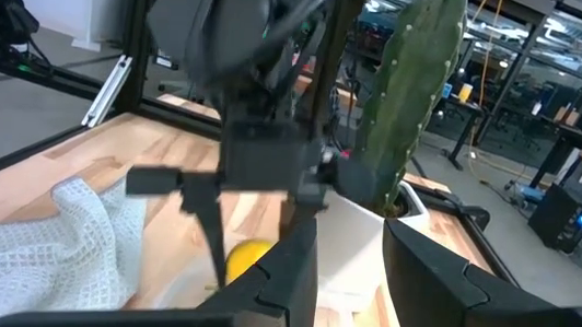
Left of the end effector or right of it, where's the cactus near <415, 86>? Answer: right
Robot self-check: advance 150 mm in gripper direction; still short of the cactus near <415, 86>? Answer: Yes.
